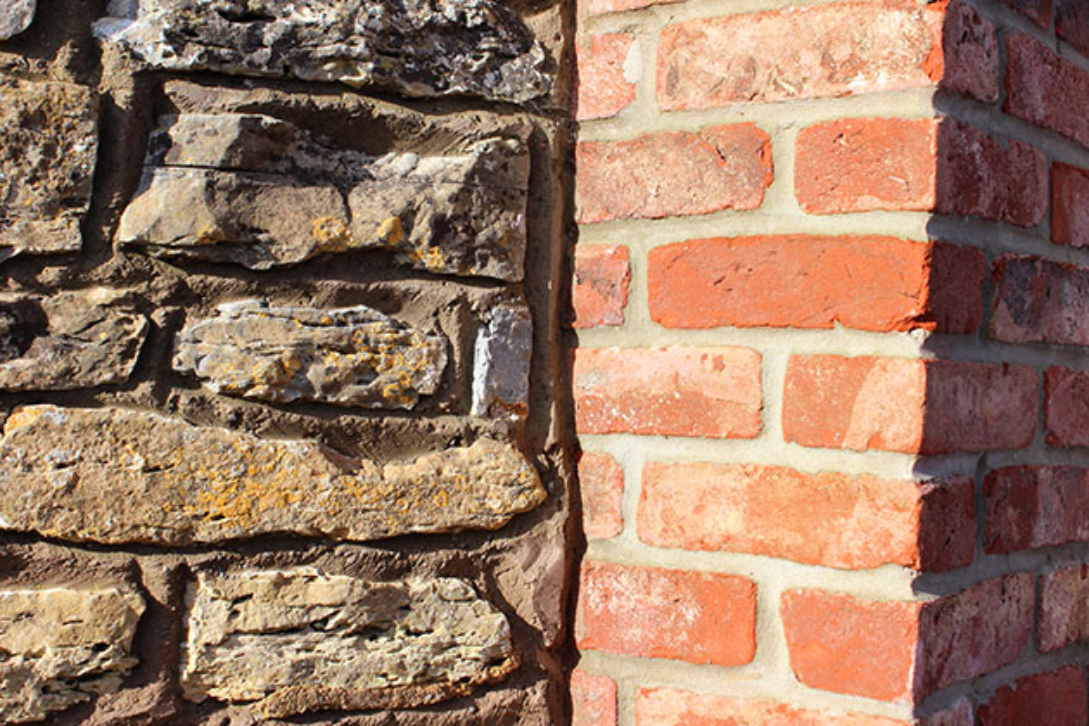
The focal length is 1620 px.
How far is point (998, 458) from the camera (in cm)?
120.6
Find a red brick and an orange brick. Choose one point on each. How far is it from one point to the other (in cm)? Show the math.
Red brick: pixel (818, 284), depth: about 115.4 cm
Orange brick: pixel (669, 391), depth: about 120.6 cm
Offset across the image: about 12.8 cm
Depth offset = 120.6 - 115.4 = 5.2 cm
Distance = sqrt(offset across the image^2 + depth offset^2) = sqrt(12.8^2 + 5.2^2) = 13.8 cm
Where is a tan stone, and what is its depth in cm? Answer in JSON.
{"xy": [337, 642], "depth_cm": 117.1}
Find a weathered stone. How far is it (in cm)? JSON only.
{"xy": [325, 197], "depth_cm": 119.0}
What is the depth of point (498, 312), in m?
1.230
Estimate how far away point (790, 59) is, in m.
1.175
